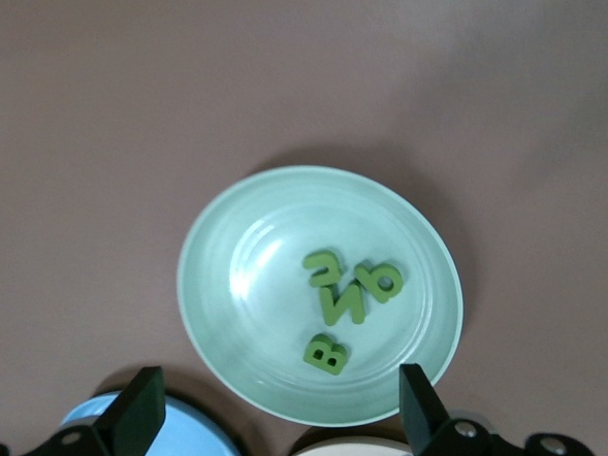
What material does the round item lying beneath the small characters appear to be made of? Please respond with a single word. Plastic
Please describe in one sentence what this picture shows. A pale green plate holding four green character-shaped pieces rests on a brownish surface, with a blue round object and a whitish round object partly visible near the black gripper fingers at the bottom edge.
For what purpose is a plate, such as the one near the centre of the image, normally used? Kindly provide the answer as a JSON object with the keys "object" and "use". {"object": "plate", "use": "holding and serving food"}
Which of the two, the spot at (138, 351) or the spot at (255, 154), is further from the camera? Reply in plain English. The spot at (138, 351) sits farther back.
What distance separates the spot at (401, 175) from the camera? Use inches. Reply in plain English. 10.6 in.
